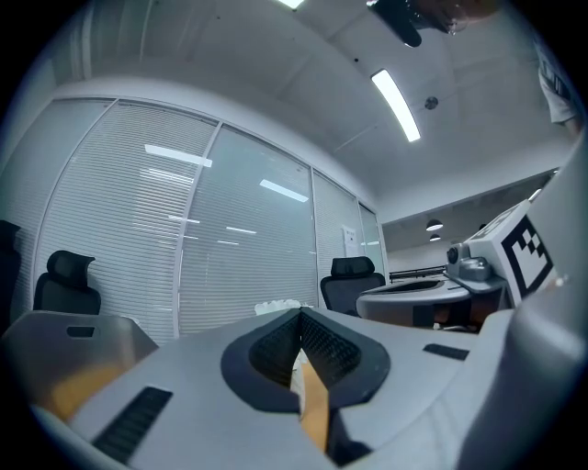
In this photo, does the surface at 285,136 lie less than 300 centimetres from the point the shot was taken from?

Yes.

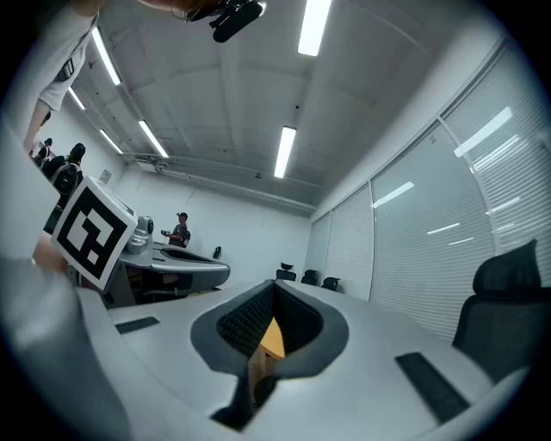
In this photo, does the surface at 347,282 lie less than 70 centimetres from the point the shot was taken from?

No.

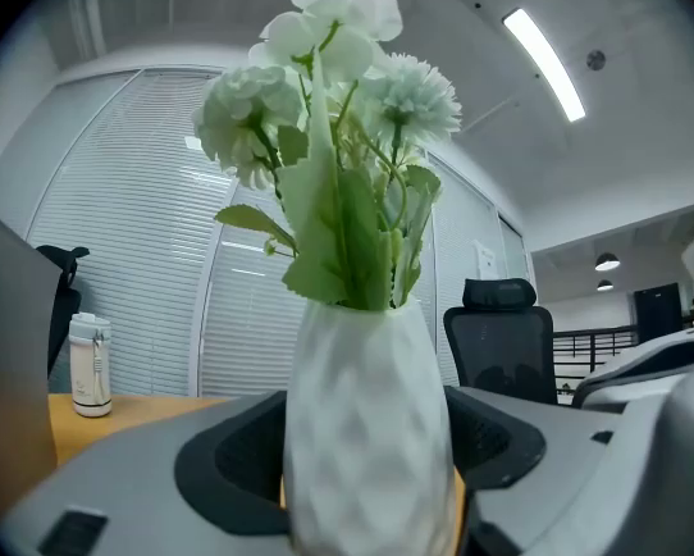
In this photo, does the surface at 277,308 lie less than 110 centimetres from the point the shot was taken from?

Yes.

